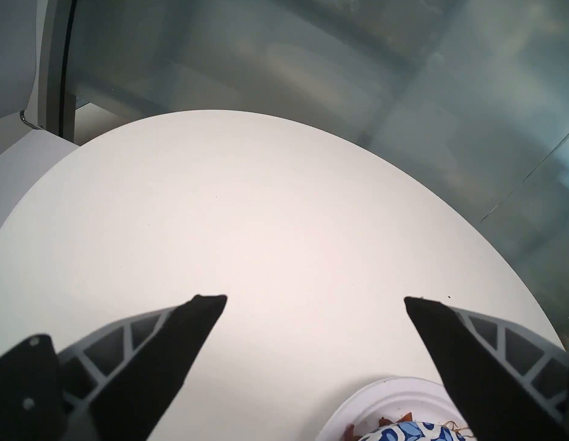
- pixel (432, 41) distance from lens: 24.5 inches
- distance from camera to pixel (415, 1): 22.8 inches
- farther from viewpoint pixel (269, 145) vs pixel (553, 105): pixel (553, 105)
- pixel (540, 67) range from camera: 22.6 inches
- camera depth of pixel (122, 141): 14.9 inches
